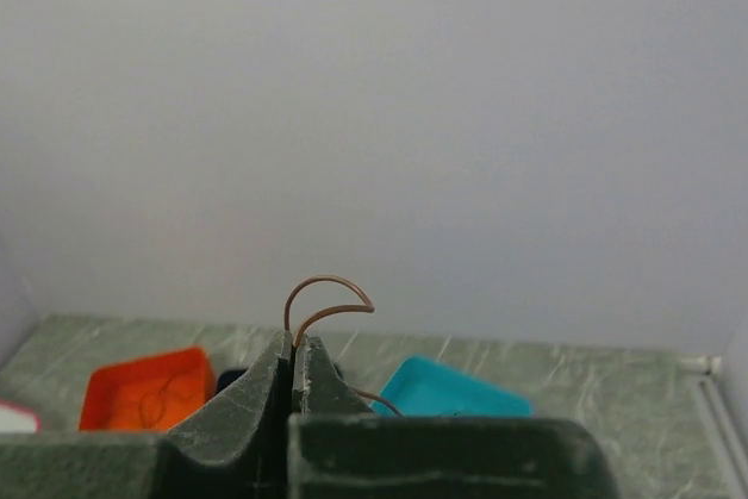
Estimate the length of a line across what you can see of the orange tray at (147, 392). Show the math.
Actual size ≈ 20.0 cm
Opposite edges: (82, 410), (214, 380)
Size in the image = √((214 − 82)² + (410 − 380)²) = 135 px
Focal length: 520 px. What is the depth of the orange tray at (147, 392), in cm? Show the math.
Distance from the camera = focal length × actual size ÷ size in the image = 520 × 20.0 ÷ 135 = 77.0 cm
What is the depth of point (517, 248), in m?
0.71
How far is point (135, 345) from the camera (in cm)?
92.3
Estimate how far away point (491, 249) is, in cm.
71.6
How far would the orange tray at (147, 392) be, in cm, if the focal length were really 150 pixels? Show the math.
Distance from the camera = focal length × actual size ÷ size in the image = 150 × 20.0 ÷ 135 = 22.2 cm
